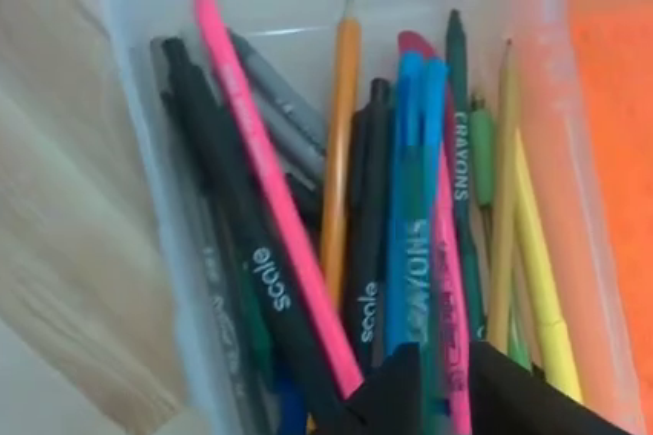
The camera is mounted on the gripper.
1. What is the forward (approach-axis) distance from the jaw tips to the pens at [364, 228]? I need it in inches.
About 2.2 in.
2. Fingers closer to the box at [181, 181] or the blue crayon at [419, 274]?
The blue crayon.
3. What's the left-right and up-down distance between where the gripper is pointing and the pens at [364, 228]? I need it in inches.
Left by 0.8 in / up by 0.6 in.
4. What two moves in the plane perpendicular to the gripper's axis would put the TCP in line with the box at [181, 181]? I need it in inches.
Left by 2.9 in / up by 1.2 in.
